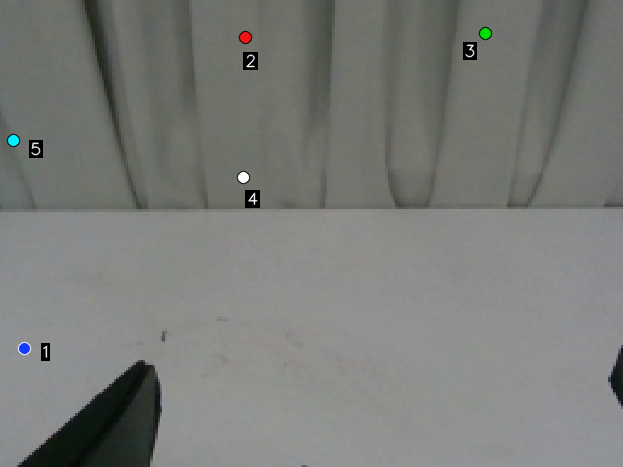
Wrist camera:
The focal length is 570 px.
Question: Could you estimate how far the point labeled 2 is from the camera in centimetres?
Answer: 54.7 cm

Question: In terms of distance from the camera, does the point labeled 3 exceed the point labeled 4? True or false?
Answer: false

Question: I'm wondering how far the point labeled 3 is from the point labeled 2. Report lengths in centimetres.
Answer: 23.0 cm

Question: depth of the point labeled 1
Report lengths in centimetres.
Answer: 48.9 cm

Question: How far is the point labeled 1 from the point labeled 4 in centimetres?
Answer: 27.7 cm

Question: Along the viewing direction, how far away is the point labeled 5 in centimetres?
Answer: 61.2 cm

